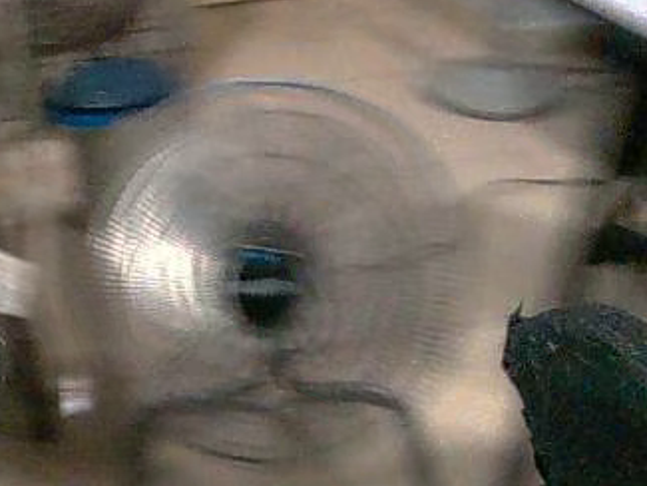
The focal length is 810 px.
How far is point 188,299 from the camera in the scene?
0.885m

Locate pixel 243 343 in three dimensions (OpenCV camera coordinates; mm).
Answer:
(-89, 112, 890)

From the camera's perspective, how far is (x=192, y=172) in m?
0.917

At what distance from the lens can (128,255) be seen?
896mm

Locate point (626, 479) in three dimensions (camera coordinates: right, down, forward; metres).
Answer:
(0.028, 0.022, 0.081)

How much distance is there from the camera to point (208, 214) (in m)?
0.914

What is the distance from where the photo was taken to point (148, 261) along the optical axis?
2.927 ft

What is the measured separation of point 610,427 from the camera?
0.274 feet

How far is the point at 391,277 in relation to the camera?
926 millimetres

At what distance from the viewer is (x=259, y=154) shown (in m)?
0.921

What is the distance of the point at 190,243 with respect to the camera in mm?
895

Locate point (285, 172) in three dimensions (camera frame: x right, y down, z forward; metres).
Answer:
(-0.045, -0.080, 0.923)
